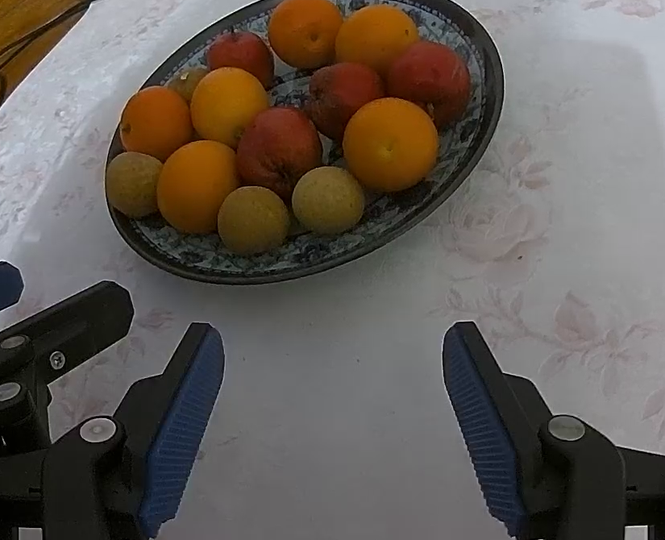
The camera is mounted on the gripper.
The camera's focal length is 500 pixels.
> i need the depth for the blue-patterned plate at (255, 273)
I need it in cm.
15.8
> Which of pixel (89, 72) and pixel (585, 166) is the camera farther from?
pixel (89, 72)
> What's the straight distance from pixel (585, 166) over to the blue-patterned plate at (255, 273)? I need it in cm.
12.3
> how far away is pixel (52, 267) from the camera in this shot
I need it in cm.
21.2
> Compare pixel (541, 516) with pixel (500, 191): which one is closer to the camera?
pixel (541, 516)
